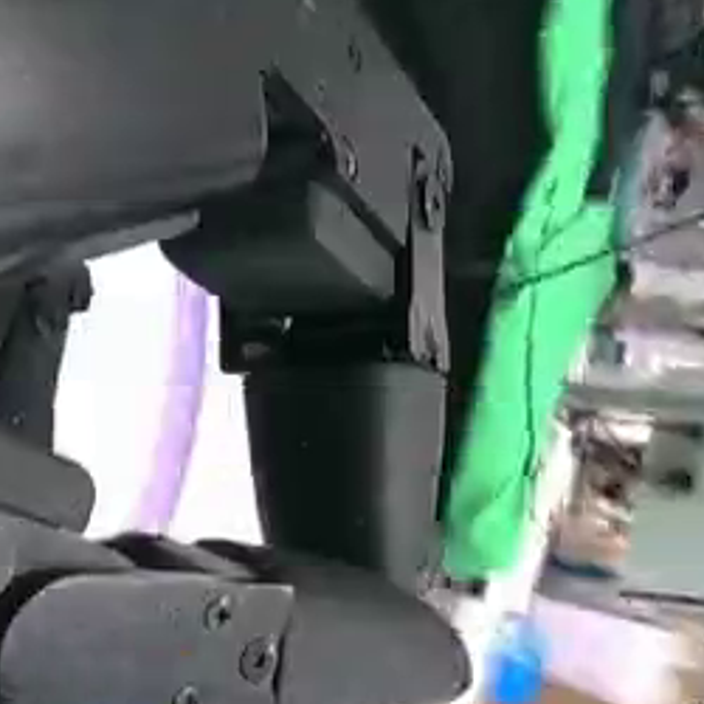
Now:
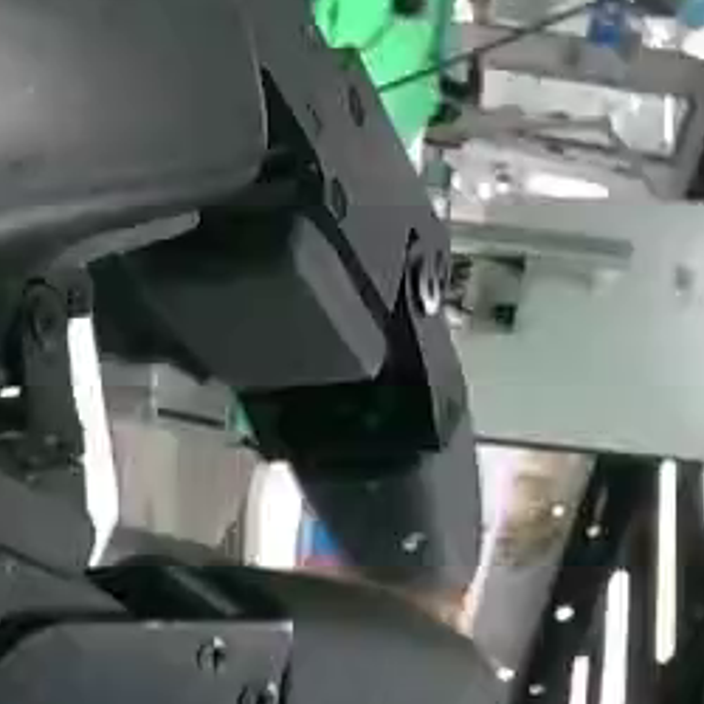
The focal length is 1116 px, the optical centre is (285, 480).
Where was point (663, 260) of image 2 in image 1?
out of view
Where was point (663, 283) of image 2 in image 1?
out of view
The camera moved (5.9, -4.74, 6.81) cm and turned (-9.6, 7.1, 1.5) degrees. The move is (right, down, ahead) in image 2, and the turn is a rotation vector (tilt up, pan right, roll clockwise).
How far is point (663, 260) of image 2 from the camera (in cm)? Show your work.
Match in image 1: out of view, so can't triangulate
Depth ≈ 154.3 cm
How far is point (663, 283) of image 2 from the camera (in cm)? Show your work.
Match in image 1: out of view, so can't triangulate
Depth ≈ 151.9 cm
